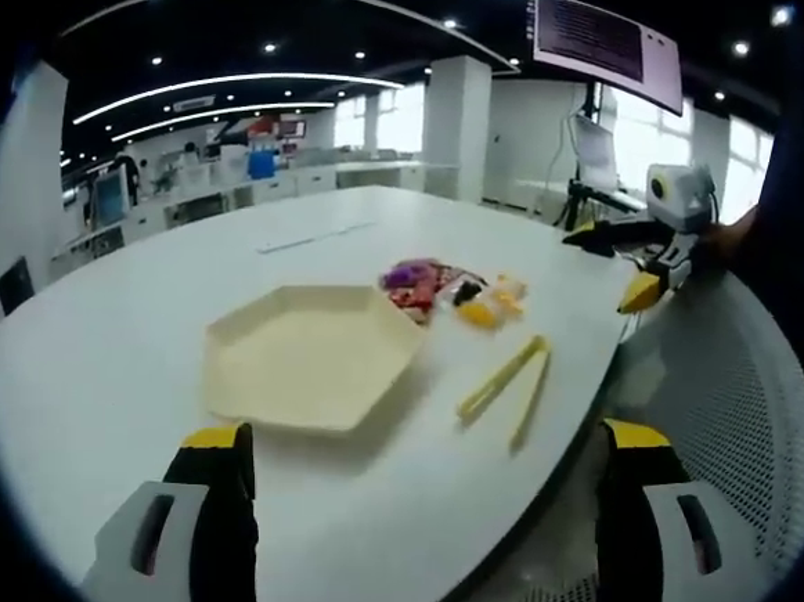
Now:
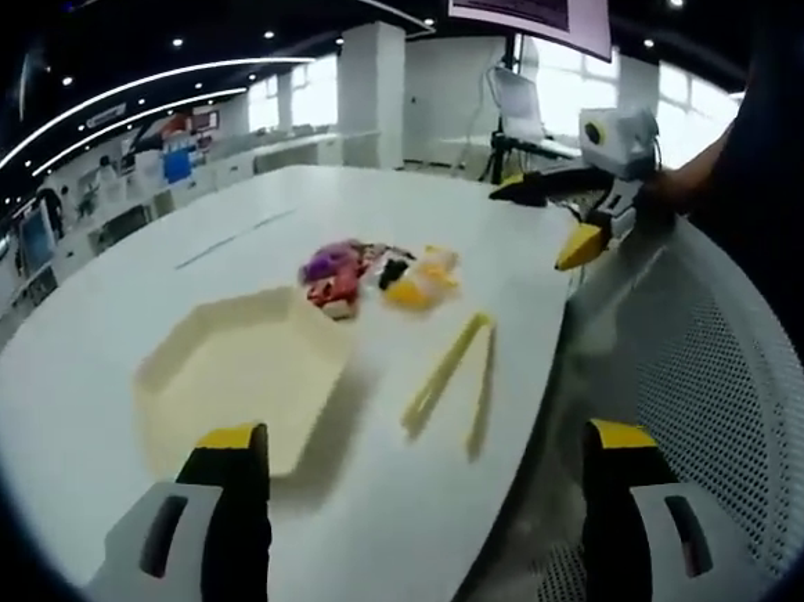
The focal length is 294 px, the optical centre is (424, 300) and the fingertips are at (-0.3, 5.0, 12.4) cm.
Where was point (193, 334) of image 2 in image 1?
[272, 308]
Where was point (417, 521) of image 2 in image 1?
[452, 499]
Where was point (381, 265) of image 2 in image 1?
[456, 285]
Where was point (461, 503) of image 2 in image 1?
[496, 489]
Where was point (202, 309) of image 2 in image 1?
[286, 289]
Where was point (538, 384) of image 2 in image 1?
[582, 406]
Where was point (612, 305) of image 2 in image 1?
[661, 351]
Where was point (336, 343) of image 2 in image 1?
[411, 337]
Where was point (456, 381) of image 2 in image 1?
[509, 390]
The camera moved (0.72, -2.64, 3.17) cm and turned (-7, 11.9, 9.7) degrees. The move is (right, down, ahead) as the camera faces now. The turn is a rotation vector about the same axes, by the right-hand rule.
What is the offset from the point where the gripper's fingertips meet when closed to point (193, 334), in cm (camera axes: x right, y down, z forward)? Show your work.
Match in image 1: (272, 308)
Lens distortion: too large to triangulate
Estimated depth ≈ 23.2 cm
Right of the camera ≈ -24.0 cm
Down from the camera ≈ 3.5 cm
From the fingertips = (right, down, depth) - fingertips = (-24.0, 3.5, 23.2) - (-0.3, 5.0, 12.4) = (-23.7, -1.5, 10.8) cm
Between the fingers? no
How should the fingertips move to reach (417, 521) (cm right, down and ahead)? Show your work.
Match in image 1: (452, 499)
Lens distortion: too large to triangulate
Estimated depth ≈ 13.9 cm
Right of the camera ≈ -0.5 cm
Down from the camera ≈ 13.2 cm
From the fingertips = (right, down, depth) - fingertips = (-0.5, 13.2, 13.9) - (-0.3, 5.0, 12.4) = (-0.2, 8.2, 1.5) cm
Between the fingers? no
